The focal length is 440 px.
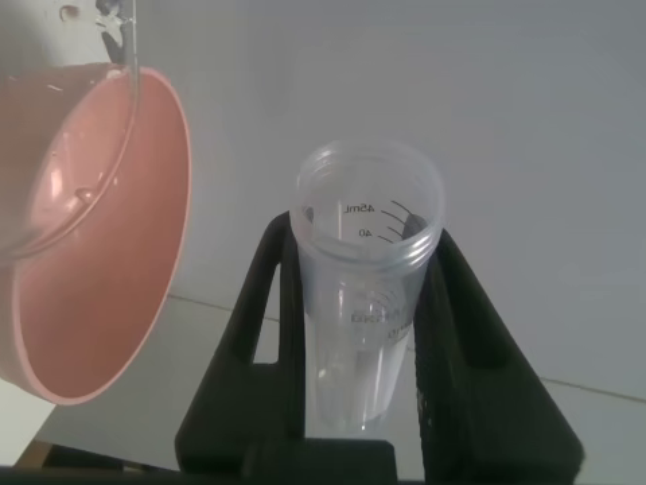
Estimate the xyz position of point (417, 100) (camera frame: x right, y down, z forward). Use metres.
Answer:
(0.062, -0.092, 0.285)

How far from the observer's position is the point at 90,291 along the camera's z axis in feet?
0.79

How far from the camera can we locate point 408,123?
0.29 meters

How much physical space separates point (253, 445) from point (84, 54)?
0.27m

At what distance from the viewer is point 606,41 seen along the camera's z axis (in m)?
0.25

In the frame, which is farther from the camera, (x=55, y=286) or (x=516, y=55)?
(x=516, y=55)

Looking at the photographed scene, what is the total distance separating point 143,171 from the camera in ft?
0.81

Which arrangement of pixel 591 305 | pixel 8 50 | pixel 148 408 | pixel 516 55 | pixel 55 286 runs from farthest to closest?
pixel 148 408 → pixel 591 305 → pixel 516 55 → pixel 55 286 → pixel 8 50

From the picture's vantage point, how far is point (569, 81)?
26.8 cm

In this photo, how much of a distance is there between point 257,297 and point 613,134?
28.6 centimetres

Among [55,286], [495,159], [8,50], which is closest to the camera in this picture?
[8,50]

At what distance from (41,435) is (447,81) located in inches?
28.51

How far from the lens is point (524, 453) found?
0.06m

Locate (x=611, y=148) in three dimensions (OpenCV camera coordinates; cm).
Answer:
(19.0, -6.1, 28.7)

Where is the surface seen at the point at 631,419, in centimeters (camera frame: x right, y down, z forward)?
(31.6, 18.1, 44.3)

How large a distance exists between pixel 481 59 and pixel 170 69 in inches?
7.83

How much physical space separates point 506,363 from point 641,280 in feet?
1.13

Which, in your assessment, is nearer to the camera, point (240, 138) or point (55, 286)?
point (55, 286)

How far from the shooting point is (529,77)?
269 mm

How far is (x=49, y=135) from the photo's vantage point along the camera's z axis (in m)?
0.13

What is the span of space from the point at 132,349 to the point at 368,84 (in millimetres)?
211

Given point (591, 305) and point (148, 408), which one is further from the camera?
point (148, 408)

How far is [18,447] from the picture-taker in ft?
0.88
